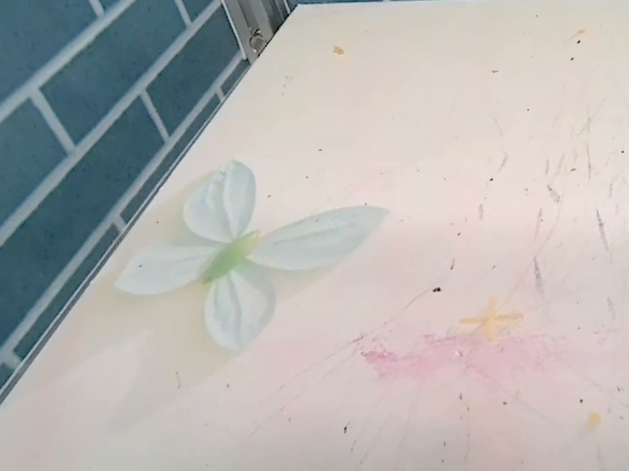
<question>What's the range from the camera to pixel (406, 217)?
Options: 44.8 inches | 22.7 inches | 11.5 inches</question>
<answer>11.5 inches</answer>
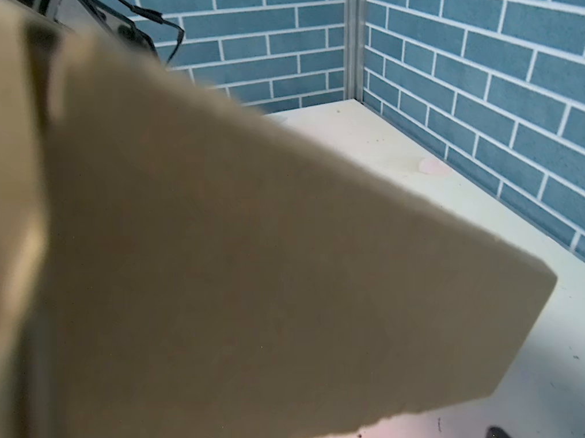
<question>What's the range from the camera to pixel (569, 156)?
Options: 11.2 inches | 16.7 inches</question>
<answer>16.7 inches</answer>
